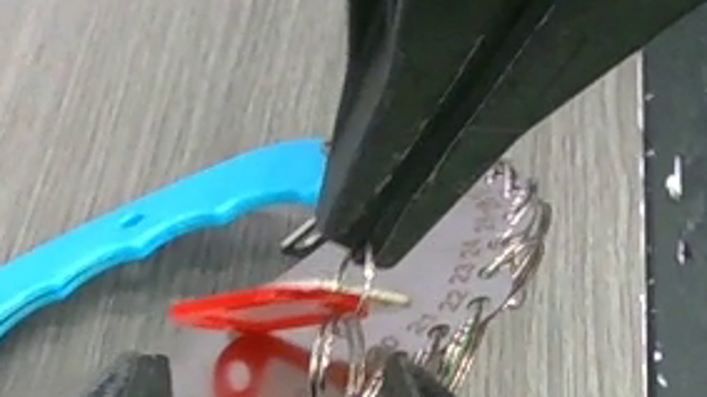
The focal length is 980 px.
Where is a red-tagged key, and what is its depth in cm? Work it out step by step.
Position in the image: (308, 303)
Edges: (179, 322), (384, 291)
Size in pixels = √((384 − 179)² + (322 − 291)²) = 207 px
Real size ≈ 3.8 cm
Distance = focal length × real size ÷ size in pixels = 980 × 3.8 ÷ 207 = 18.0 cm
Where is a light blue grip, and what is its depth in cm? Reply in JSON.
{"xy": [281, 173], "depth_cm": 26.3}
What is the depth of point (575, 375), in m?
0.265
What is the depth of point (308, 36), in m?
0.320
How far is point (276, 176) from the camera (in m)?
0.263
